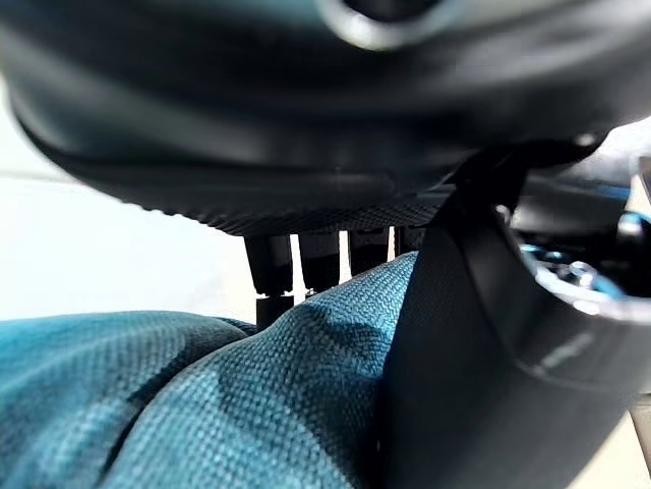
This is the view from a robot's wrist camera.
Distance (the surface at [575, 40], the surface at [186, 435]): 3.9 in
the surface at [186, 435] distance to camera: 2.6 in
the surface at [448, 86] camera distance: 2.0 in
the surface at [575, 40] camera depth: 1.8 in
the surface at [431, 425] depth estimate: 2.6 in
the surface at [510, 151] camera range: 2.3 in
